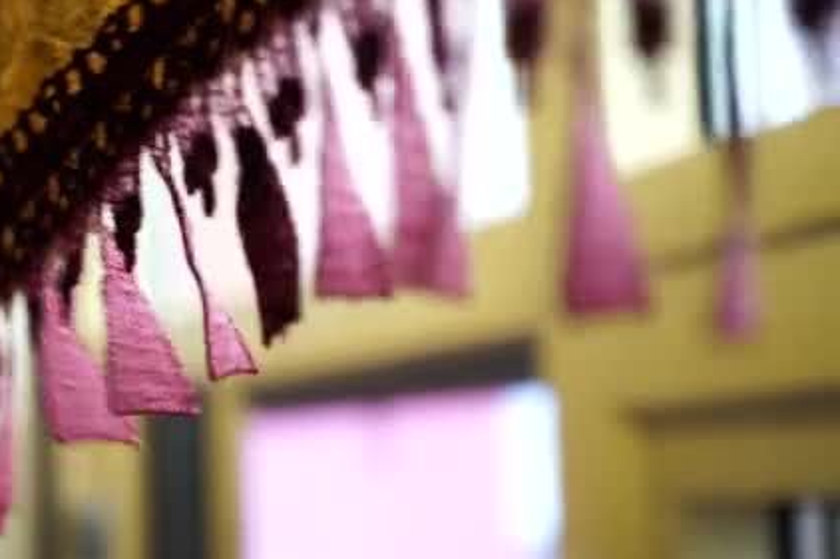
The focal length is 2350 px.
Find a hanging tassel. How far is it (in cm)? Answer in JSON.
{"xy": [422, 199], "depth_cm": 56.0}
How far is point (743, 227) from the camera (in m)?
0.691
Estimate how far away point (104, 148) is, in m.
0.507
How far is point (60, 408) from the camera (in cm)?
51.4
